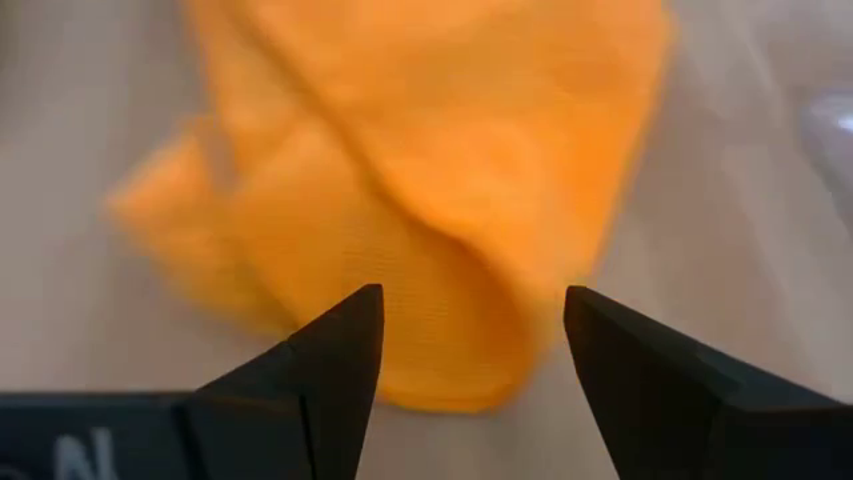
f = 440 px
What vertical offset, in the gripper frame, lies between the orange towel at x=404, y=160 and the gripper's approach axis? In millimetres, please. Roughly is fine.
up: 29
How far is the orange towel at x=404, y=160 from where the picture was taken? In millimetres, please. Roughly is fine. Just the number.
151
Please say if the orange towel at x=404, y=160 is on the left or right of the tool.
left
